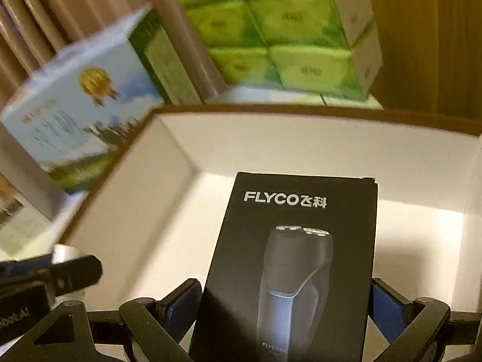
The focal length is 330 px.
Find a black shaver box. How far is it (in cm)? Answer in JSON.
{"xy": [285, 298], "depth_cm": 12.7}
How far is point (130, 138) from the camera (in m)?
0.331
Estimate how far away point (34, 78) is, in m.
0.385
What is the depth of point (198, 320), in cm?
13.0
